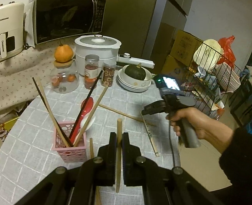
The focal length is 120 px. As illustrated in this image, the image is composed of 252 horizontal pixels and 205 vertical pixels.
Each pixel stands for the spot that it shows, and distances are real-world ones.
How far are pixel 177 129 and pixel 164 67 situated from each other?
1065 millimetres

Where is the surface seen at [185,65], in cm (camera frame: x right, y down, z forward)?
(58.9, -37.1, 105.4)

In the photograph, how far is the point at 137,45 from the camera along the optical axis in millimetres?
806

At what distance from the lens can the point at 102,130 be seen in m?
0.39

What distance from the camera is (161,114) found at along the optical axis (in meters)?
0.51

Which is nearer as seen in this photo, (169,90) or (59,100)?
(169,90)

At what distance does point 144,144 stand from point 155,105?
0.15m

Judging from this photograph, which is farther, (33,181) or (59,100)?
(59,100)

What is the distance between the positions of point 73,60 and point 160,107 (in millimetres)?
389

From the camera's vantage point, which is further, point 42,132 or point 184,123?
point 42,132

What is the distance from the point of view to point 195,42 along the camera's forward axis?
85.2cm

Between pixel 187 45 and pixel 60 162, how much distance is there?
1221 mm

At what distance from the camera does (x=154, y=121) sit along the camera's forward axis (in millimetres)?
468

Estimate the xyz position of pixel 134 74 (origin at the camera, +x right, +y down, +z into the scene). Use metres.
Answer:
(0.036, -0.124, 0.527)

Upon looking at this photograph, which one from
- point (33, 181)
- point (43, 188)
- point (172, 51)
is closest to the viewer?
point (43, 188)

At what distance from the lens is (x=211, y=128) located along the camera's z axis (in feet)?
0.71

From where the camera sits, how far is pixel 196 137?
0.805 feet

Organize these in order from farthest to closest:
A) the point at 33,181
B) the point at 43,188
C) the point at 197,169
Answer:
the point at 197,169 → the point at 33,181 → the point at 43,188

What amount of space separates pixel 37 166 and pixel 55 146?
12.9 centimetres

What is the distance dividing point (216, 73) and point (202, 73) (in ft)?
0.28

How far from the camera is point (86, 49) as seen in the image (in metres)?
0.47

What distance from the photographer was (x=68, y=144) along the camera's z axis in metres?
0.27

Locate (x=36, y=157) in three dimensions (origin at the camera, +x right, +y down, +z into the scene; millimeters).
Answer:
(-256, 159, 250)
